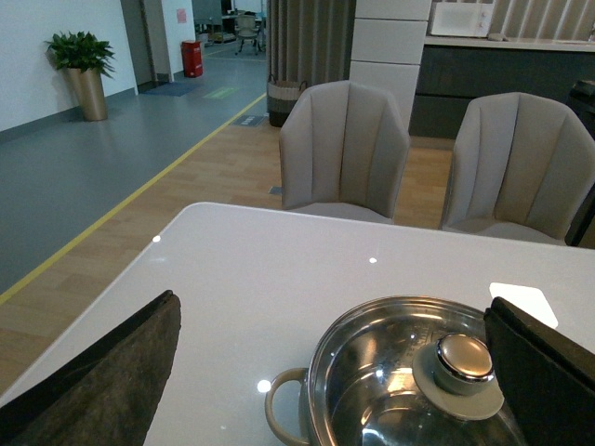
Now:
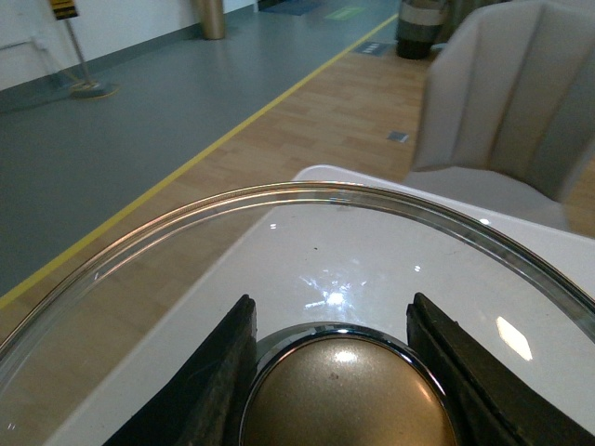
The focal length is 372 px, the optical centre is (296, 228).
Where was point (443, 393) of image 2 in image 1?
on the gripper
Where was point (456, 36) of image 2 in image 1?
[296, 106]
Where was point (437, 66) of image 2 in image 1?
[285, 128]
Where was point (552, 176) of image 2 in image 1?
[382, 199]
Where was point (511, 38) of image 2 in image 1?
[334, 106]
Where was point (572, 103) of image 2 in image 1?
[381, 147]
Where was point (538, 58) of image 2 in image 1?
[354, 119]
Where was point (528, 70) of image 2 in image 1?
[350, 127]
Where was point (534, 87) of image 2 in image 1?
[356, 139]
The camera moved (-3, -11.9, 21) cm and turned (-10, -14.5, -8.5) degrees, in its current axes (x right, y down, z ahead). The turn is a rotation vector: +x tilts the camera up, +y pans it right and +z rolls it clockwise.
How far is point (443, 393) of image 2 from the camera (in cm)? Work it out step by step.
Same point in image 1: it moves with the camera, so can't triangulate
Depth by eye ≈ 7.8 cm
